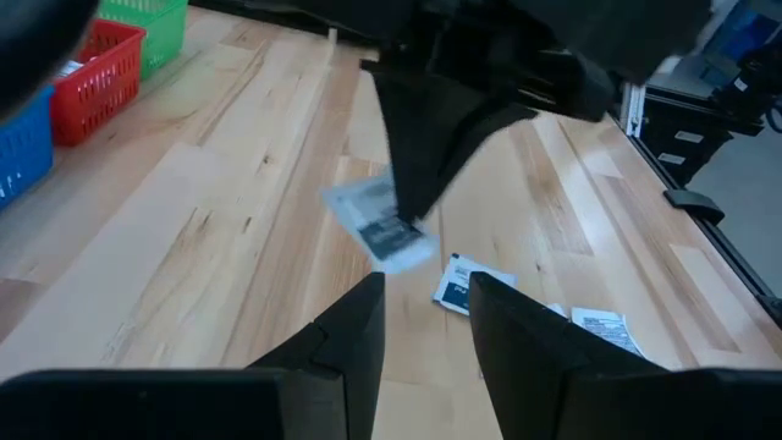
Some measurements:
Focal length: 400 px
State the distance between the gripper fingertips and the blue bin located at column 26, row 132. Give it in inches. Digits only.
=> 10.6
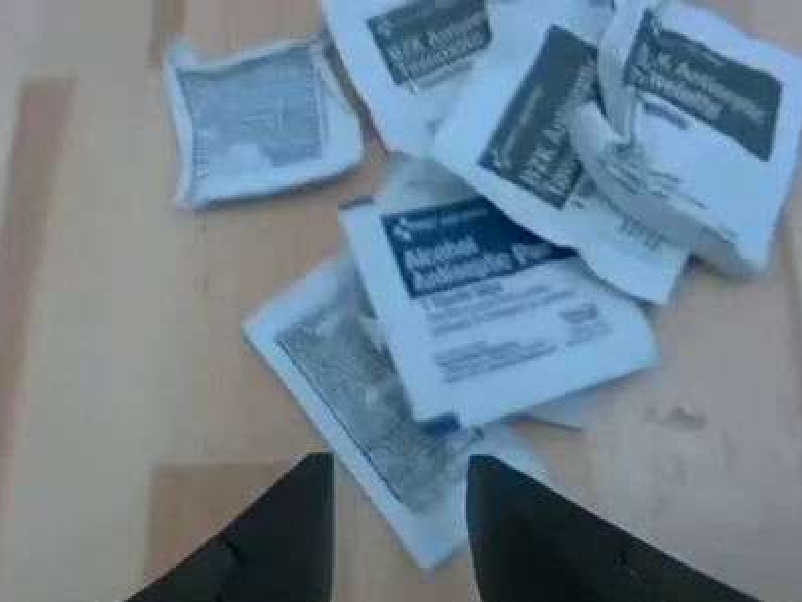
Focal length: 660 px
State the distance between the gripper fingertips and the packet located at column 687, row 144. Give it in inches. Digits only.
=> 3.4
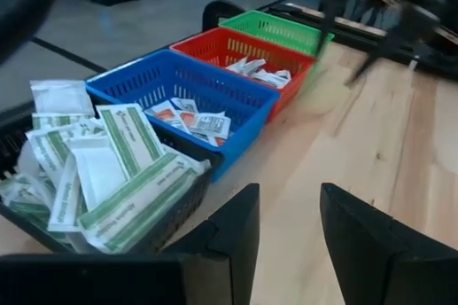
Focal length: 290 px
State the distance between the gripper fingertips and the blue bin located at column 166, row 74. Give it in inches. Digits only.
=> 11.1
